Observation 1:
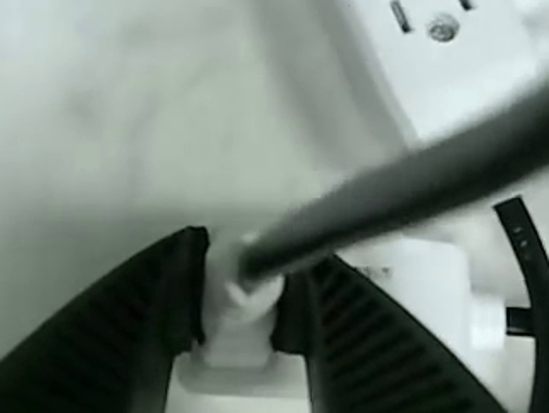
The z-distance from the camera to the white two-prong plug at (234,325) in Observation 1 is 12.4 cm.
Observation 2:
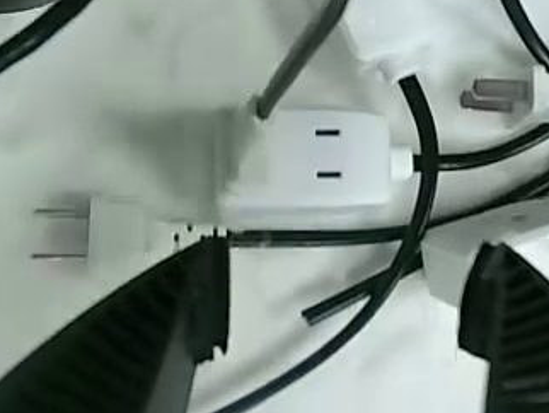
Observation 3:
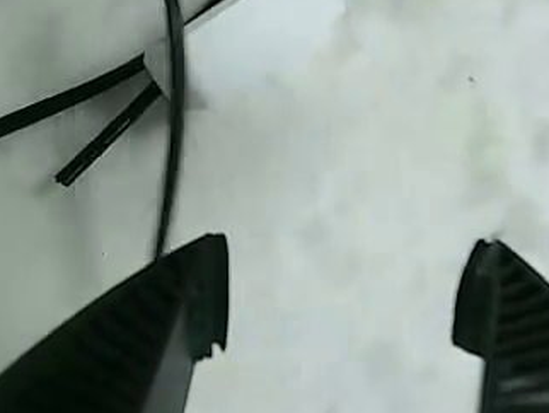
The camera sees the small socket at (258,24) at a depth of 18.7 cm.
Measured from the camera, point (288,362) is 20.2 cm away.
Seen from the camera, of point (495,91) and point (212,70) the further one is point (495,91).
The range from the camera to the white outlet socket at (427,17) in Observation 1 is 14.1 cm.
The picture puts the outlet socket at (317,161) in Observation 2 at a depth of 21.3 cm.
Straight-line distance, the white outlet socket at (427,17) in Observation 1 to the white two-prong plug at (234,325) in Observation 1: 6.6 cm.
